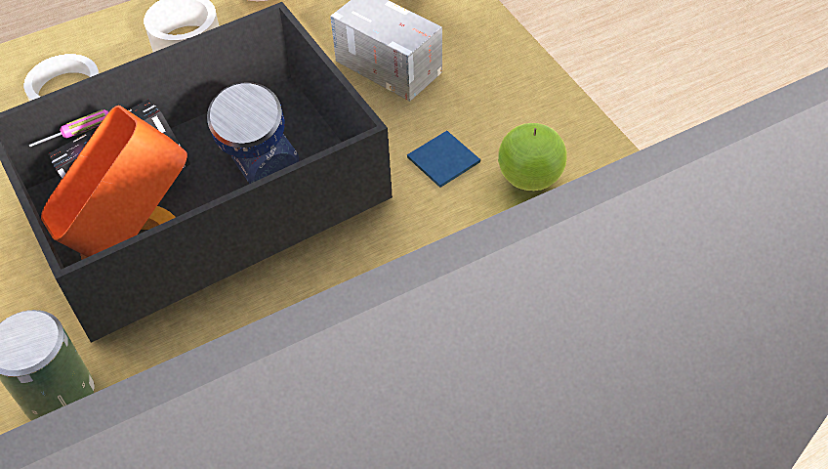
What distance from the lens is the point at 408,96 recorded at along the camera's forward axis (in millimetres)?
1249

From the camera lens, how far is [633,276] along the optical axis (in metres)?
0.568

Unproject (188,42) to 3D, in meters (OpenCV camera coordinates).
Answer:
(-0.271, -0.231, 1.157)

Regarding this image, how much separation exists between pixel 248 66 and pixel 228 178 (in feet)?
0.514

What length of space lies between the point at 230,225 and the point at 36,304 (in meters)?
0.245

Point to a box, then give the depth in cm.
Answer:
(388,45), 120.7 cm

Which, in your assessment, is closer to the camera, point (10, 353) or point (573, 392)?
point (573, 392)

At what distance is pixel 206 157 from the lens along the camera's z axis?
1.200 meters

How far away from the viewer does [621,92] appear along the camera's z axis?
2.556m

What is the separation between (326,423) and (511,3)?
243.0 centimetres

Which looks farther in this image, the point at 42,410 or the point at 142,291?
the point at 142,291

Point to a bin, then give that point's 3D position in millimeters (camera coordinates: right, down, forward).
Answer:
(117, 190), at (-306, -46, 992)

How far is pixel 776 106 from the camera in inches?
20.75

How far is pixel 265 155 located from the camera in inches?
43.82

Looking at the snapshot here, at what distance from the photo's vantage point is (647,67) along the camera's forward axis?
102.81 inches

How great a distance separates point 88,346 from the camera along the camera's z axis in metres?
1.039

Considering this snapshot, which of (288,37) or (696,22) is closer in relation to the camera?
(288,37)

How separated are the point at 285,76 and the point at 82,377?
0.499m

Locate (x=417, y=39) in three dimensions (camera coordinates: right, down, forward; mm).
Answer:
(4, -246, 1211)
